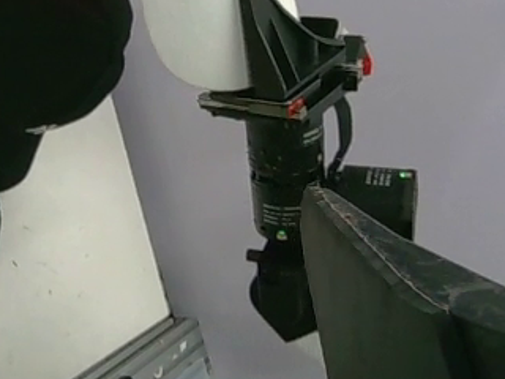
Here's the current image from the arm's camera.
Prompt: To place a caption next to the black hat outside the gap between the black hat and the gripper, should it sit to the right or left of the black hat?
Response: left

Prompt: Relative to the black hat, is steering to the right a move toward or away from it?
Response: away from

